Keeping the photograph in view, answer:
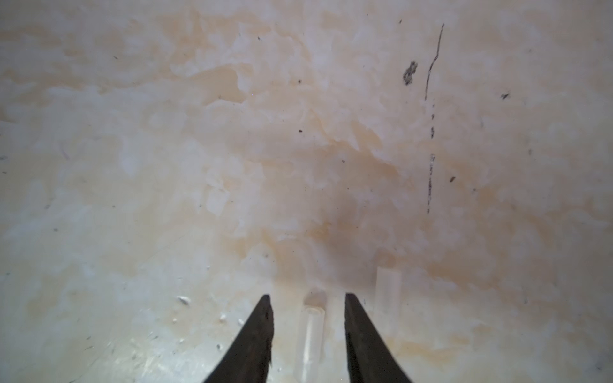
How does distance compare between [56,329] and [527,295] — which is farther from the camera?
[527,295]

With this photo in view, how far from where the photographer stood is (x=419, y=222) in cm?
15.4

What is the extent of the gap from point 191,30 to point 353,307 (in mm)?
204

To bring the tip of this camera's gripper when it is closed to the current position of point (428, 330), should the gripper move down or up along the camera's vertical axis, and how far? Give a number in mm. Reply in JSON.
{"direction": "down", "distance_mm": 39}

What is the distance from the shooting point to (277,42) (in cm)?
16.5

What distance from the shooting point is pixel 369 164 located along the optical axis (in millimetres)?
157

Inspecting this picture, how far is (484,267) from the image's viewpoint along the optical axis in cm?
15.3

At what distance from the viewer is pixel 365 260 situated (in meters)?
0.15

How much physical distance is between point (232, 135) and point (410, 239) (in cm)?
14.4

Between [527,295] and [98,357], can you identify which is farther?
[527,295]

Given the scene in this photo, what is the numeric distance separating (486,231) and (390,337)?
99 mm

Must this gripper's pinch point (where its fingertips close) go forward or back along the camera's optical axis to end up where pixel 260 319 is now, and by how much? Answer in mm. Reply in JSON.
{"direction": "back", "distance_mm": 17}

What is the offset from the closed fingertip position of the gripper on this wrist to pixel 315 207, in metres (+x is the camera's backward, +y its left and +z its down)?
(-0.056, -0.004, -0.038)

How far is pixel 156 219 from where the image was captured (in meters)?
0.14

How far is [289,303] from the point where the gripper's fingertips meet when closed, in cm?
5.2

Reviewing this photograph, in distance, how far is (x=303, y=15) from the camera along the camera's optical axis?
0.17 m

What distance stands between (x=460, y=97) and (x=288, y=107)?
13.6 centimetres

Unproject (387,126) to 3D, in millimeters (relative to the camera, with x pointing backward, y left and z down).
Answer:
(-162, -59, -44)

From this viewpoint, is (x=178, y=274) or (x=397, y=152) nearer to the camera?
(x=178, y=274)

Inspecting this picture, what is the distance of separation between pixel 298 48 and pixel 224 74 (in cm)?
5.9

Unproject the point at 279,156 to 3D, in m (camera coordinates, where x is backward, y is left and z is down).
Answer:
(-0.154, 0.021, -0.022)

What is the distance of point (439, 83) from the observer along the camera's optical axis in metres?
0.17

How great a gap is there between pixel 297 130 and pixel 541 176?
190 mm

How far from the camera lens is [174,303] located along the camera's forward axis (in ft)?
0.45

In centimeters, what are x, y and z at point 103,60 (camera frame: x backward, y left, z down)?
(-15.5, 14.8, -8.6)
